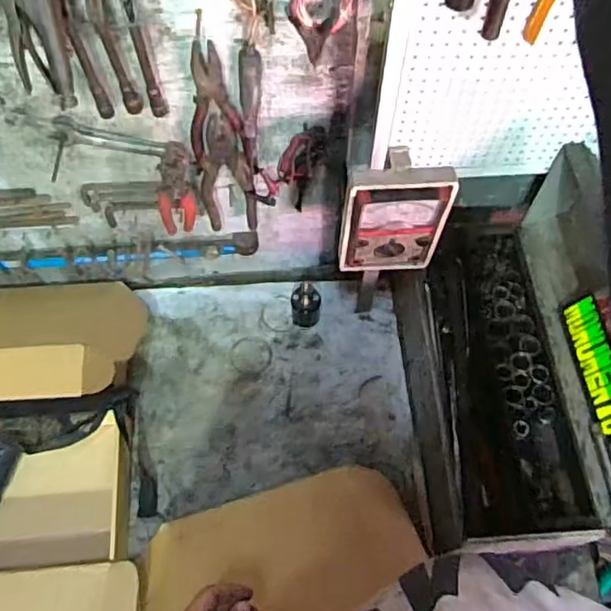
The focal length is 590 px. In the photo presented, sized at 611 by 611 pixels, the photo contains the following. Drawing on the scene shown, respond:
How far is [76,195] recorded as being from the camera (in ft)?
2.69

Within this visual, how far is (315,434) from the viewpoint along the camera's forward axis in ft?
2.96

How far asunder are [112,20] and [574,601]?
0.61 meters

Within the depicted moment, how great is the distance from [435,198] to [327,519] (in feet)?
1.41

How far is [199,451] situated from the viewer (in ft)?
3.02

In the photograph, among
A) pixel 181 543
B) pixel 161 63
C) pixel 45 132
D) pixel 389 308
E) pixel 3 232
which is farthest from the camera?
pixel 389 308

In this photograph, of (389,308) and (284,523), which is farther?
(389,308)

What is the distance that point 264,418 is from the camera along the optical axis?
37.43 inches

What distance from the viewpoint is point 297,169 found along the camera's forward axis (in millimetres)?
736

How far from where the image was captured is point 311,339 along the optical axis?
101.9 cm

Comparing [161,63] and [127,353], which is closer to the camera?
[161,63]

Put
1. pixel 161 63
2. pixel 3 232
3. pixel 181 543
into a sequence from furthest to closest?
pixel 3 232 → pixel 181 543 → pixel 161 63

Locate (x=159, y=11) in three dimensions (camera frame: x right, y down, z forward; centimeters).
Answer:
(-14.7, -29.6, 59.3)

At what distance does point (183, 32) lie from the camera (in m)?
0.61

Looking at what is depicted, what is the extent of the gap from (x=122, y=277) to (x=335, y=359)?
38.0 cm

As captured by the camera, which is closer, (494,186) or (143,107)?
(143,107)

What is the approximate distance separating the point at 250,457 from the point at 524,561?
41.0 cm

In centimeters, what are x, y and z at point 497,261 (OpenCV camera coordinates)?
(30.4, -7.0, 93.2)

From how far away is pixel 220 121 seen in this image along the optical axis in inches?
27.25

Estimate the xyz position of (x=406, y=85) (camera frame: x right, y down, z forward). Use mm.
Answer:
(121, -265, 711)

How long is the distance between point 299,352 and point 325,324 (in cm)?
6.9

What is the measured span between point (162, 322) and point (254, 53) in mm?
536

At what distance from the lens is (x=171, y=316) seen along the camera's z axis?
40.70 inches
